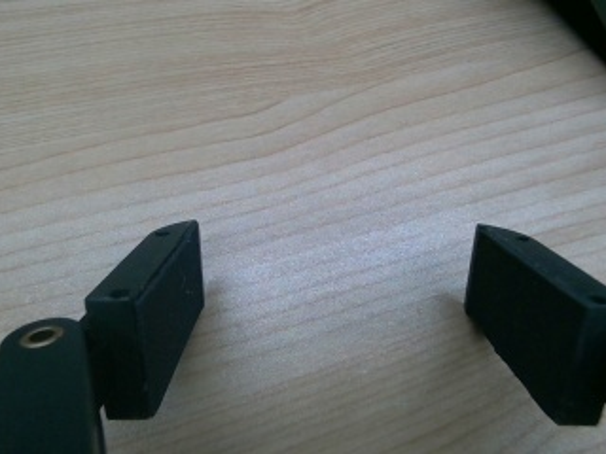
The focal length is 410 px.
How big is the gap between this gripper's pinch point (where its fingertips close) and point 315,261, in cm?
0.5

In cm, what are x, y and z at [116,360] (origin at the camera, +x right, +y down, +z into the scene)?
(-2.8, 2.0, 6.1)

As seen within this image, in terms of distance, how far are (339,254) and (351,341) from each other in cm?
2.5

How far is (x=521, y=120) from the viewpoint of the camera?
143 mm

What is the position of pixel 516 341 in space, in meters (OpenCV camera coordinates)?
(0.041, 0.022, 0.080)

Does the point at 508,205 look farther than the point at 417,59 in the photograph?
No

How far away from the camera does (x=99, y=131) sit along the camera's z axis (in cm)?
13.5

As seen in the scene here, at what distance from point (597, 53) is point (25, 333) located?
20.2 centimetres

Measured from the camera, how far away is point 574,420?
69 mm

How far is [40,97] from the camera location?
0.142 m

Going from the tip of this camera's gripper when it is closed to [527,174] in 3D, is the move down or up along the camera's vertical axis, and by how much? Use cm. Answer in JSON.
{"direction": "up", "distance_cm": 2.4}

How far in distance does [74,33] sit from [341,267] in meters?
0.140

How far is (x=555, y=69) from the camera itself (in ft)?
0.511

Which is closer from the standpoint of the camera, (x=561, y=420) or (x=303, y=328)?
(x=561, y=420)

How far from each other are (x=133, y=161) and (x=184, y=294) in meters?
0.068

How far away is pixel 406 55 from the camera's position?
157mm

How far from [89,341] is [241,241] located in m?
0.061

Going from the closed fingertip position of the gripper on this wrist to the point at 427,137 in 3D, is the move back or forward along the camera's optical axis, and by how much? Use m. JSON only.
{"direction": "forward", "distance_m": 0.025}

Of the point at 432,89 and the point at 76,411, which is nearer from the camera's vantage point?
the point at 76,411

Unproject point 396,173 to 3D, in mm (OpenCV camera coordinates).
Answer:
(30, -17, 131)

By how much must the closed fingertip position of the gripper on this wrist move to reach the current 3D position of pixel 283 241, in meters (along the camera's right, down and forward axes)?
(-0.013, -0.003, 0.005)

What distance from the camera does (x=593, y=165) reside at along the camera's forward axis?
0.135 m

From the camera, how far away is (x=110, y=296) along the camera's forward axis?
0.061 m

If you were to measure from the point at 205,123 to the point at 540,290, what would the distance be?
11.0cm

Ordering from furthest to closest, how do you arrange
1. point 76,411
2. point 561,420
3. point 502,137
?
point 502,137, point 561,420, point 76,411

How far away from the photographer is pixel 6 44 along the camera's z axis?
155mm

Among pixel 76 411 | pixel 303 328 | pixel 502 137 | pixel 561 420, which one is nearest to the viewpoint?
pixel 76 411
